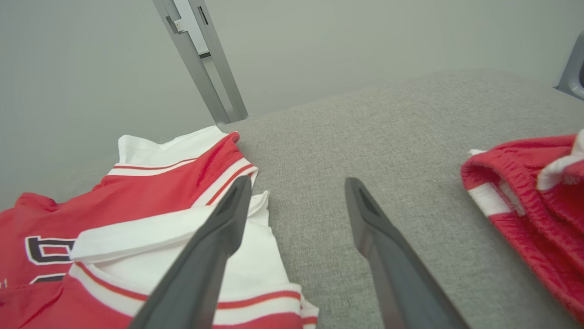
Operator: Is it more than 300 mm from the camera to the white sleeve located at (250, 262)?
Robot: Nope.
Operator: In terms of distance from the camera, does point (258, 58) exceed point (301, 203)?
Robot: Yep.
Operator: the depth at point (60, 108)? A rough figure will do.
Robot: 592 mm.
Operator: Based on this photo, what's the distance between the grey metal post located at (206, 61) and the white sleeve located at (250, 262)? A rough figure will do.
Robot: 552 mm.
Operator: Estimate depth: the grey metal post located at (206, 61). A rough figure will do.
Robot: 570 mm.
